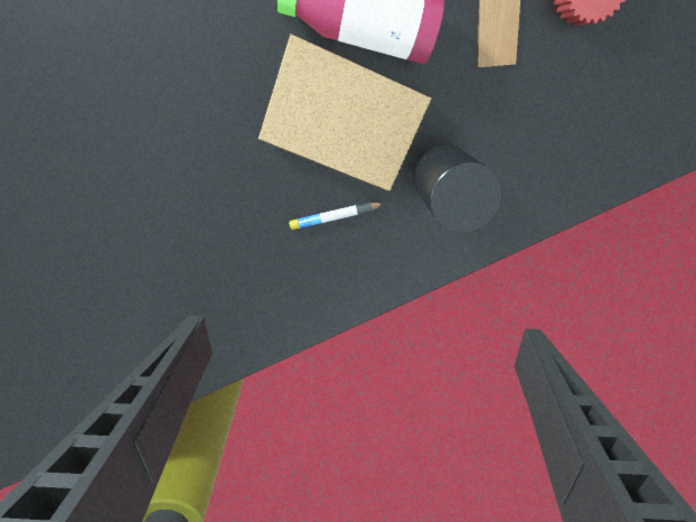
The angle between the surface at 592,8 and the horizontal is 0 deg.
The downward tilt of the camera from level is 65 deg.
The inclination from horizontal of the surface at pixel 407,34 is 20 deg.
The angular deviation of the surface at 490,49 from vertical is 90 deg.
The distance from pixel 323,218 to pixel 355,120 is 9.6 cm.
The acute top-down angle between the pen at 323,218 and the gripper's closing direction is 14 deg.
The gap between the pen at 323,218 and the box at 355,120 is 1.6 cm.
